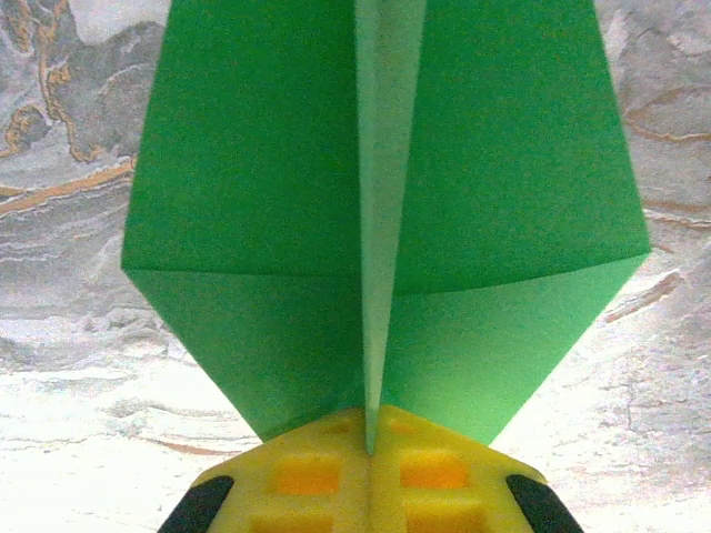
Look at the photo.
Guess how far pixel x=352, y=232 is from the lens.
3.5 inches
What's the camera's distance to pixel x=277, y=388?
3.5 inches
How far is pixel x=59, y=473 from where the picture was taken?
4.8 inches
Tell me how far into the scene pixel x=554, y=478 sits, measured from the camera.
5.9 inches
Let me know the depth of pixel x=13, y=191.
3.7 inches
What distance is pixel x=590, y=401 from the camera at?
5.4 inches
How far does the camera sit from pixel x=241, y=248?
3.4 inches
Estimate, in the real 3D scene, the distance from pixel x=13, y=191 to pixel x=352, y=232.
2.9 inches
